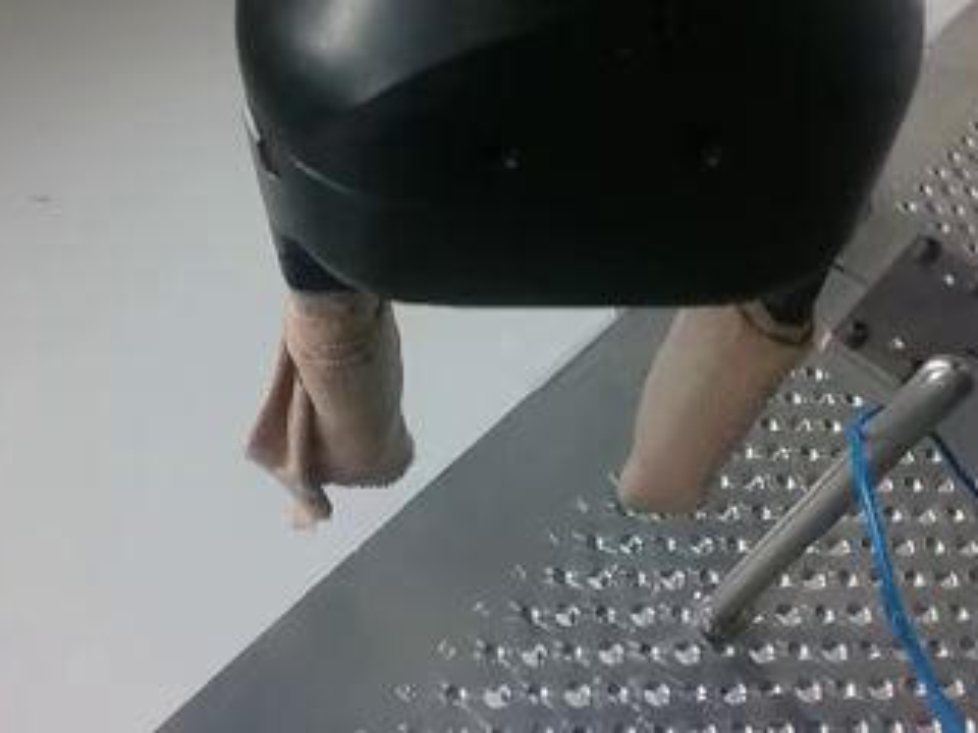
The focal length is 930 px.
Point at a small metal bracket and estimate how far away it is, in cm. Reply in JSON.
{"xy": [921, 316], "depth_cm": 44.5}
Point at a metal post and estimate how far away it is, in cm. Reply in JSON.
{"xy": [939, 386], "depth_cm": 22.0}
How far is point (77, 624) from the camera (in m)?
0.31
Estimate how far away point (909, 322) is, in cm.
44.1
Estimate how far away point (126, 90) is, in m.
0.46
